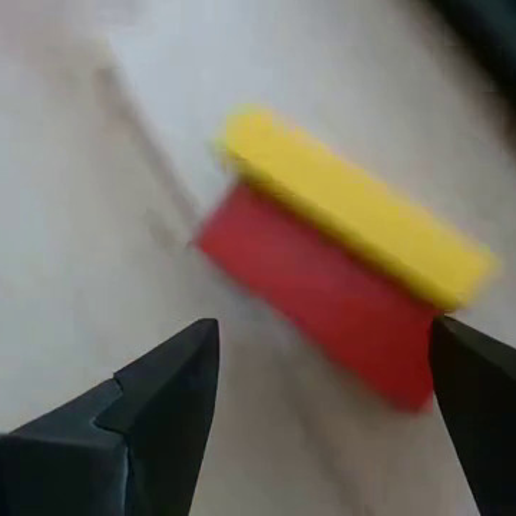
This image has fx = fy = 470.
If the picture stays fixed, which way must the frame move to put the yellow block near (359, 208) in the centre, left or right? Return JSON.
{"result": "right"}
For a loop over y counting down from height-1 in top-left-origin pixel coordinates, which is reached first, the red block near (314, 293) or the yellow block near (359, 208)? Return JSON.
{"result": "the red block"}
